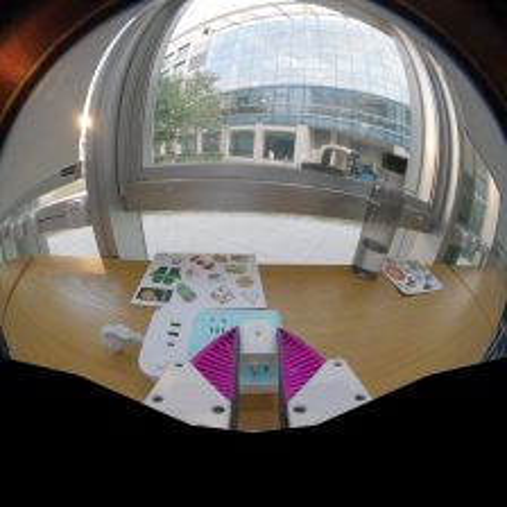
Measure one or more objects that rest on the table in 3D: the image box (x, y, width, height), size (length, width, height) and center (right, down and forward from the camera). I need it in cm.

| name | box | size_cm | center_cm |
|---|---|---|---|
| white power plug | [100, 324, 43, 29] | [5.6, 2.0, 4.2] | [-15.5, 10.3, 17.9] |

